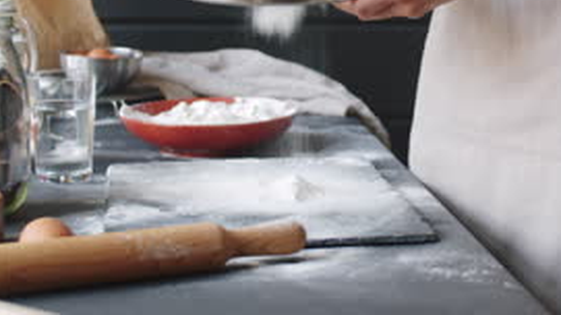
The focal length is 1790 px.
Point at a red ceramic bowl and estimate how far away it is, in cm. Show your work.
Position in the image: (201, 131)
Endpoints: (123, 123), (286, 129)
Size in the image = sqrt((286 - 123)^2 + (129 - 123)^2) = 163 px
Actual size: about 19.0 cm
Depth = focal length * actual size / size in the image = 1790 * 19.0 / 163 = 208.7 cm
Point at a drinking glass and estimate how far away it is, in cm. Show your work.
Position in the image: (63, 125)
Endpoints: (61, 71), (63, 181)
Size in the image = sqrt((63 - 61)^2 + (181 - 71)^2) = 110 px
Actual size: about 11.9 cm
Depth = focal length * actual size / size in the image = 1790 * 11.9 / 110 = 193.6 cm
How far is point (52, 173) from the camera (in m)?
1.935
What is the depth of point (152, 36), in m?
2.877
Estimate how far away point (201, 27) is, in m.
2.889
